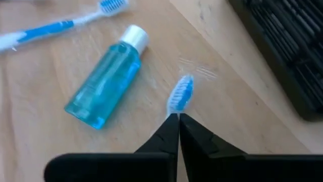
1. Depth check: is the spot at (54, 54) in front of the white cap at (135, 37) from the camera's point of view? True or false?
False
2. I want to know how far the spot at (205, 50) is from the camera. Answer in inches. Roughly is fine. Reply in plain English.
In camera coordinates, the spot at (205, 50) has a depth of 6 inches.
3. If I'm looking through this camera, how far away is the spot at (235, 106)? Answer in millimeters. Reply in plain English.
From the viewpoint of this photo, the spot at (235, 106) is 124 millimeters away.
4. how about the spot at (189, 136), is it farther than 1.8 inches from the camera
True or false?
True
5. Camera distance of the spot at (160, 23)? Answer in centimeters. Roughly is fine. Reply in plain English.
The spot at (160, 23) has a depth from the camera of 17 centimeters.
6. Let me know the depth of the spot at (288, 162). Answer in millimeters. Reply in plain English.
The spot at (288, 162) has a depth from the camera of 34 millimeters.
